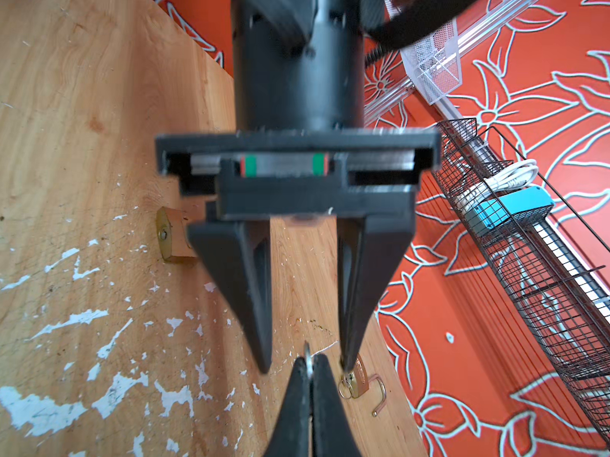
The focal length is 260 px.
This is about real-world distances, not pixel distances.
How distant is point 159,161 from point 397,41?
0.099 meters

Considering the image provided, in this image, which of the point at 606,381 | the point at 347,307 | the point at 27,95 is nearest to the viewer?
the point at 347,307

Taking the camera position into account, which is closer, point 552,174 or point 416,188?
point 416,188

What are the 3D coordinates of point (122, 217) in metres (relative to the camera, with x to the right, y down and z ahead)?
(-0.155, -0.009, 0.224)

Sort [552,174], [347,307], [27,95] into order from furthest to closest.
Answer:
[552,174] > [27,95] > [347,307]

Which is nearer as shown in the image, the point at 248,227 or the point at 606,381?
the point at 248,227

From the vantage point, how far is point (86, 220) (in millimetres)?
199

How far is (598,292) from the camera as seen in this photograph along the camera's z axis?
438mm

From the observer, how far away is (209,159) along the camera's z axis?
0.295 ft

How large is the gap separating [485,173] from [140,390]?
0.699 meters

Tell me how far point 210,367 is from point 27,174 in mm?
188

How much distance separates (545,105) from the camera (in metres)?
0.575

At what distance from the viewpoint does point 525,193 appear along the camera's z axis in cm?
48.4

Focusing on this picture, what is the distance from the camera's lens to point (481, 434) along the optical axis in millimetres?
504

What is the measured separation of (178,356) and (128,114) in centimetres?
23.9

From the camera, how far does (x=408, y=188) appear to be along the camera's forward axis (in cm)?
8.8

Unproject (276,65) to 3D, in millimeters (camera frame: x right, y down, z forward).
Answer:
(-10, -51, 86)

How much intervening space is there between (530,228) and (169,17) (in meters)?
0.789

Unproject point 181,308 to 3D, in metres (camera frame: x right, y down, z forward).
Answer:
(-0.107, 0.064, 0.230)

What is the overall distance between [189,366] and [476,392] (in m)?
0.574

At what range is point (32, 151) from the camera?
19.0cm

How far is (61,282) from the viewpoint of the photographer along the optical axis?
0.559ft
